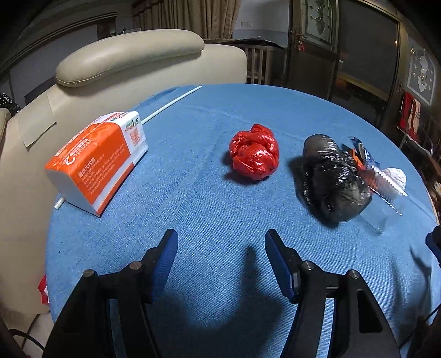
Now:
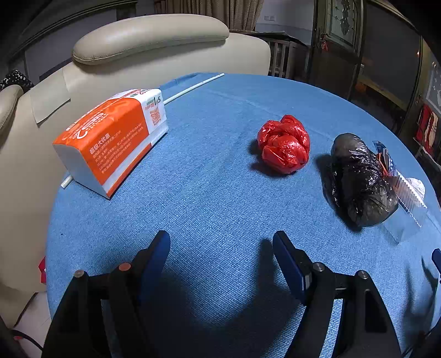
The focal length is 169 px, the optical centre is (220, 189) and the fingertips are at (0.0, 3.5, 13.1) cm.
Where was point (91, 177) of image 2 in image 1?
[82, 198]
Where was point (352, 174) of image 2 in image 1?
[321, 173]
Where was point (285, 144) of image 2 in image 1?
[253, 153]
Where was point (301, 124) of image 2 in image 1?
[270, 132]
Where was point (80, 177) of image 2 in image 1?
[72, 198]
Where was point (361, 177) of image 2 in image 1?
[330, 176]
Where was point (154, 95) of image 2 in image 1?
[132, 118]
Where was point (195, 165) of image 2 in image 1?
[173, 180]
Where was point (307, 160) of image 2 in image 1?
[277, 165]
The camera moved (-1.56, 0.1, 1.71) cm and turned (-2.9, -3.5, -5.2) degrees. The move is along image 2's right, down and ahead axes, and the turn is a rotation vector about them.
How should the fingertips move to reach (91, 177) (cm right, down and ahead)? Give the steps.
Same point in image 1: (82, 198)
Lens distortion: too large to triangulate
Depth ~ 13.6 cm
Right of the camera ~ -13.1 cm
Down from the camera ~ -1.2 cm
From the fingertips = (right, down, depth) - fingertips = (-13.1, -1.2, 13.6) - (0.0, 3.5, 13.1) = (-13.1, -4.7, 0.5) cm
Between the fingers? no
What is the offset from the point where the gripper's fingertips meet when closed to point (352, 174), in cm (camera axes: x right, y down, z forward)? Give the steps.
Same point in image 1: (321, 173)
Lens distortion: too large to triangulate
Depth ~ 13.6 cm
Right of the camera ~ 13.7 cm
Down from the camera ~ -1.6 cm
From the fingertips = (right, down, depth) - fingertips = (13.7, -1.6, 13.6) - (0.0, 3.5, 13.1) = (13.7, -5.1, 0.5) cm
Between the fingers? no
